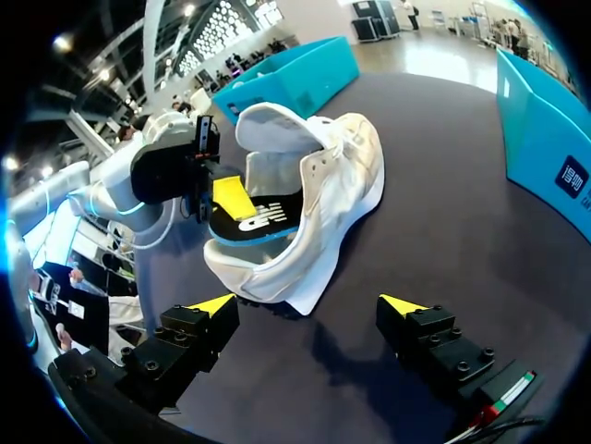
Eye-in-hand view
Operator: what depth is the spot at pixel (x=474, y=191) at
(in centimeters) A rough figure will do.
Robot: Approx. 18 centimeters
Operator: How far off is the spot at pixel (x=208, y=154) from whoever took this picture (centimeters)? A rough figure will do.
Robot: Approx. 18 centimeters
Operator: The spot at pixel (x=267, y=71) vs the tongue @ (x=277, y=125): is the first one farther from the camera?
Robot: Yes
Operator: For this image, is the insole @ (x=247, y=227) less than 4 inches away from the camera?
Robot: No
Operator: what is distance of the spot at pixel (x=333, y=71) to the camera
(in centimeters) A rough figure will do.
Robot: Approx. 37 centimeters
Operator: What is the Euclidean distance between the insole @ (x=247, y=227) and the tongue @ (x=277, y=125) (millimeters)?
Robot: Approx. 89 millimeters
